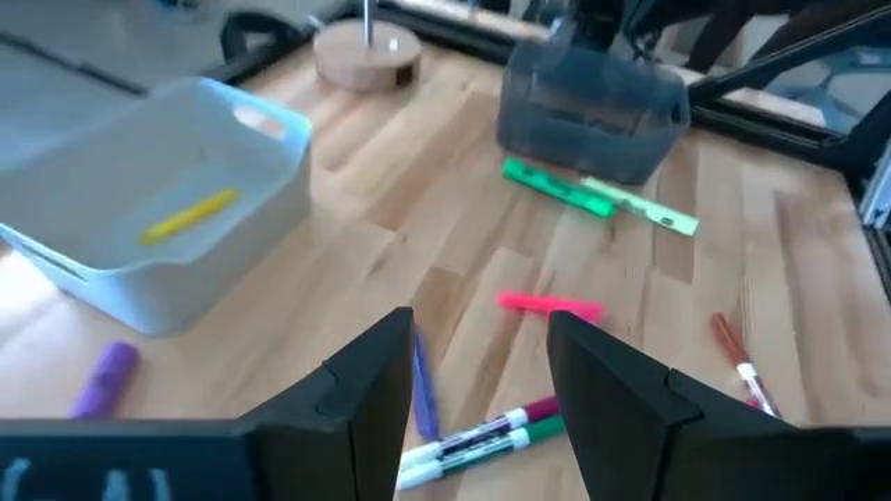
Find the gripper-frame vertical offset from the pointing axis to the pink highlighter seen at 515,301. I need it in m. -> 0.105 m down
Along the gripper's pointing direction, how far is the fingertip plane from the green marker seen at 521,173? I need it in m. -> 0.377 m
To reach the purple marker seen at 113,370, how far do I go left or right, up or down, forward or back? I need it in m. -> 0.221 m left, 0.109 m down and 0.141 m forward
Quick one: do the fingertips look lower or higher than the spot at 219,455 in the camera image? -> higher
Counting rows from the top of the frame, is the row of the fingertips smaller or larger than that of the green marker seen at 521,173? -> larger
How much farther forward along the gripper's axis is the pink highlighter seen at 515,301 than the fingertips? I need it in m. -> 0.235 m
